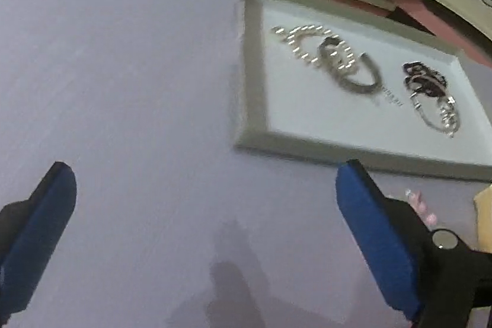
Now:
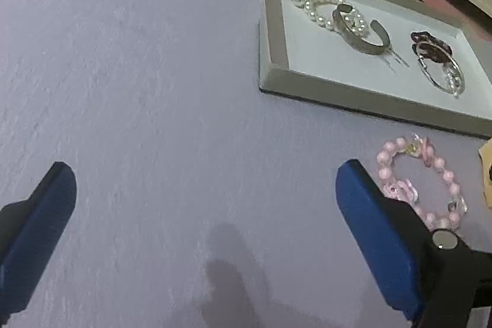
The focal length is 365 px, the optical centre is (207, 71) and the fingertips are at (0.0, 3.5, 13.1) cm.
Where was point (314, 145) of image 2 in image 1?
[296, 196]
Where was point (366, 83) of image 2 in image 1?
[352, 131]
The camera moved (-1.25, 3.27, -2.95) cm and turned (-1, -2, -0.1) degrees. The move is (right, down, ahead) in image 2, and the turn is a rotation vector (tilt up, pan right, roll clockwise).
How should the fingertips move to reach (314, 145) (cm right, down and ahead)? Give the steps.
In image 1: (296, 196)
Lens distortion: too large to triangulate
Depth ≈ 24.4 cm
Right of the camera ≈ 7.5 cm
Down from the camera ≈ 5.1 cm
From the fingertips = (right, down, depth) - fingertips = (7.5, 5.1, 24.4) - (0.0, 3.5, 13.1) = (7.5, 1.6, 11.3) cm
Between the fingers? no
